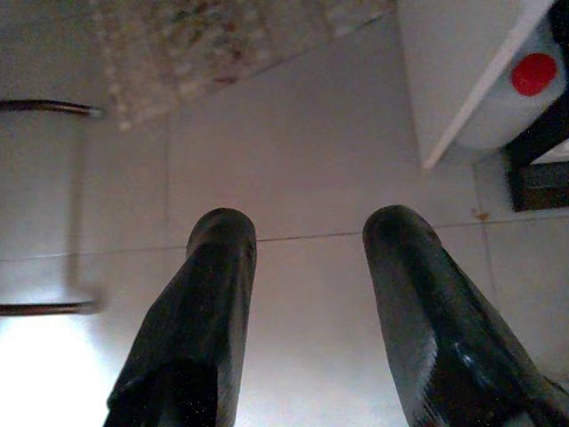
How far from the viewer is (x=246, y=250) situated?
0.086 metres

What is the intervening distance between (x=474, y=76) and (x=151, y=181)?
1.980 feet

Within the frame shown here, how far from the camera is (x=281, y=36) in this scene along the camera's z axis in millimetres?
725

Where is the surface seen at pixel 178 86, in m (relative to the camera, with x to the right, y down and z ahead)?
(-0.227, -0.261, 0.755)

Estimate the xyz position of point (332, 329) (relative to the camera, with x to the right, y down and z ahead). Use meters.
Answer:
(0.077, 0.196, 0.594)

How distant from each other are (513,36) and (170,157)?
2.016 feet

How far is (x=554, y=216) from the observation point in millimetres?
567

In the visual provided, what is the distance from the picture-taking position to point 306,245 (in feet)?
2.073

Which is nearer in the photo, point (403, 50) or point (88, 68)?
point (403, 50)

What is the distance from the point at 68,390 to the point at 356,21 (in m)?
0.895

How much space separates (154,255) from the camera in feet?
2.294

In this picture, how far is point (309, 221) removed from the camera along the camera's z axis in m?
0.640

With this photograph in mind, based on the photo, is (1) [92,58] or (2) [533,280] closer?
(2) [533,280]

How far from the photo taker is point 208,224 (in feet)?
0.295

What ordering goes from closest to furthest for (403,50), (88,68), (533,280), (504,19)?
1. (504,19)
2. (533,280)
3. (403,50)
4. (88,68)

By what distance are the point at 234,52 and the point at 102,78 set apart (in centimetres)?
31.3

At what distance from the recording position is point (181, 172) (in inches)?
28.36

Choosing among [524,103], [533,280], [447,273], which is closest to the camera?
[447,273]

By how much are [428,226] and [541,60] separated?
1.314 feet

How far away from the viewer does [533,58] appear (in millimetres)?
374

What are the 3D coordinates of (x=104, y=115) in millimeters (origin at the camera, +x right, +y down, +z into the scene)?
(-400, -211, 789)

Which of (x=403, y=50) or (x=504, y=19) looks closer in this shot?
(x=504, y=19)

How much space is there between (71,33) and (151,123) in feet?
1.101
